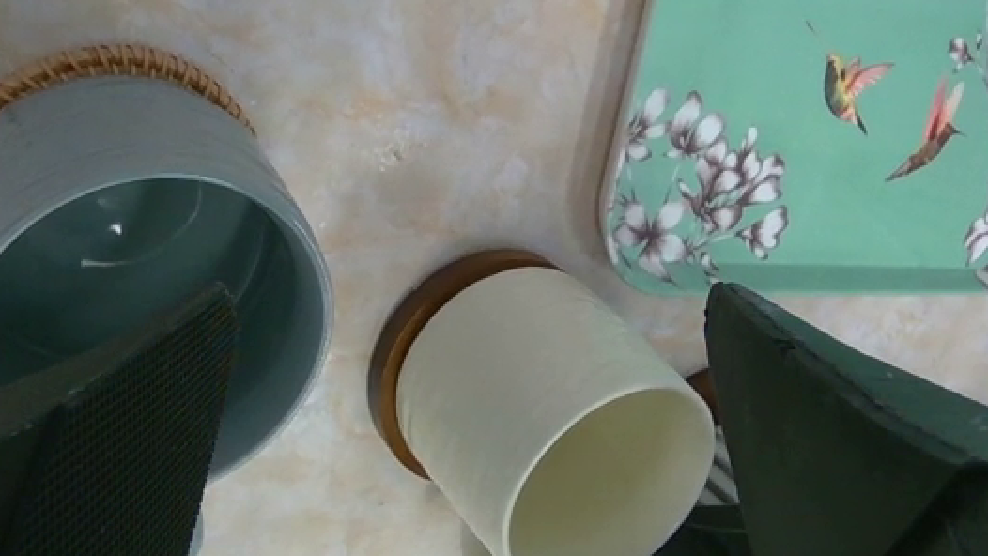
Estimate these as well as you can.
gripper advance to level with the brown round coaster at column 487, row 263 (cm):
12
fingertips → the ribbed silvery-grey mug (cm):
9
